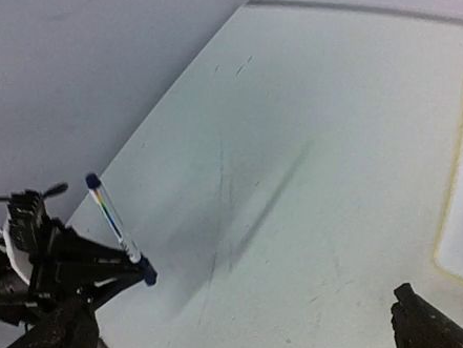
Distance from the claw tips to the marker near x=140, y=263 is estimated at 239 millimetres.
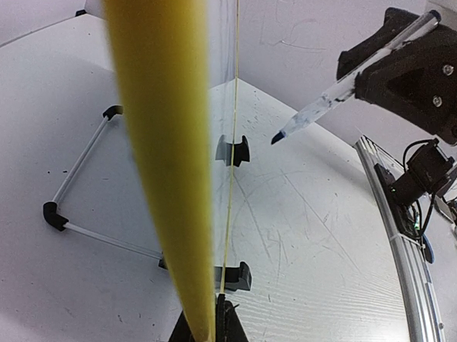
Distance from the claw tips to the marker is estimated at 113 millimetres.
